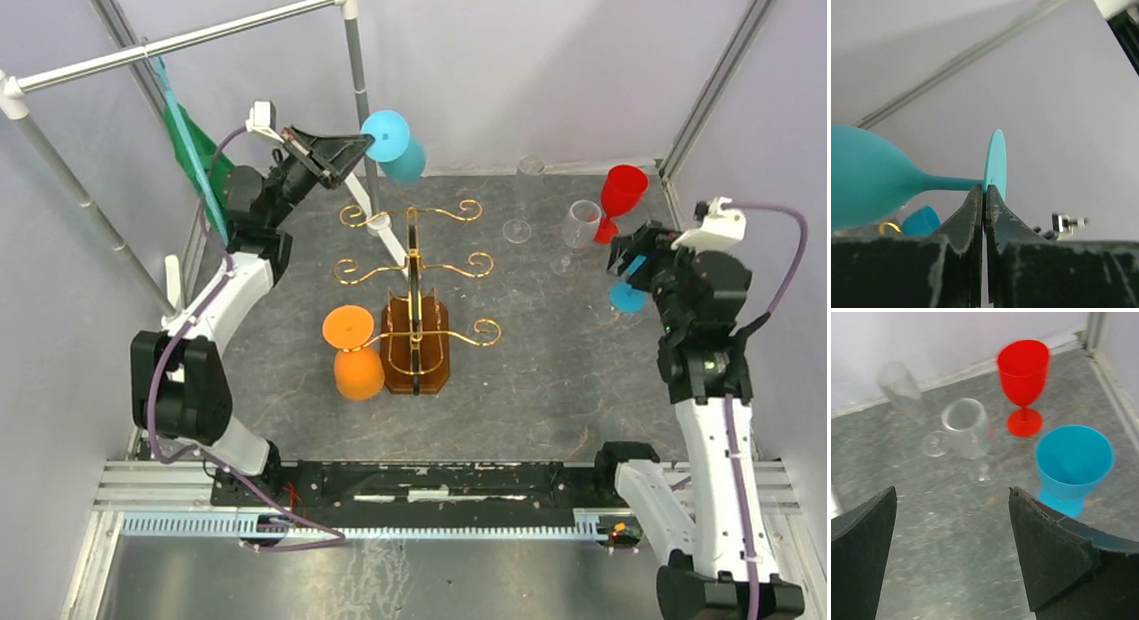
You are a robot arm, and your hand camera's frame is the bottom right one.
Tell me the sideways offset of the blue cup @ column 1071, row 466 relative to the end effector. Answer in a sentence. The lateral offset of the blue cup @ column 1071, row 466 from the gripper fingertips is 17.7cm to the right.
How far forward must the end effector still travel before its fingertips draw even with the blue cup @ column 1071, row 466? Answer in a sentence. Measured along the approach axis, the fingertips are short of the blue cup @ column 1071, row 466 by 15.2cm.
